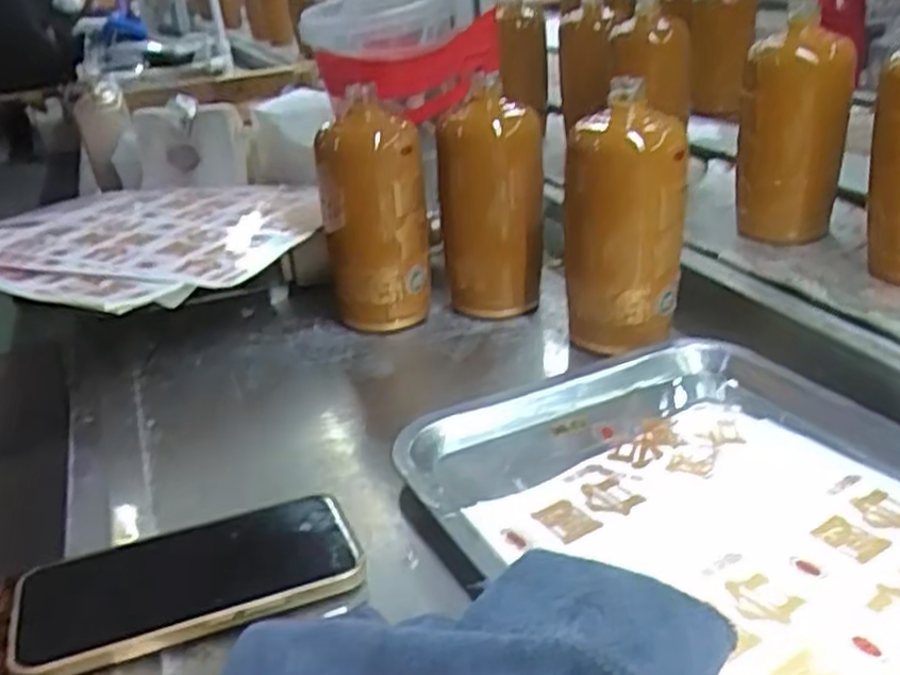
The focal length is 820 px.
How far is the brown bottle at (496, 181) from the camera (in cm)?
68.4
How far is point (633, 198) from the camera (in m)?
0.56
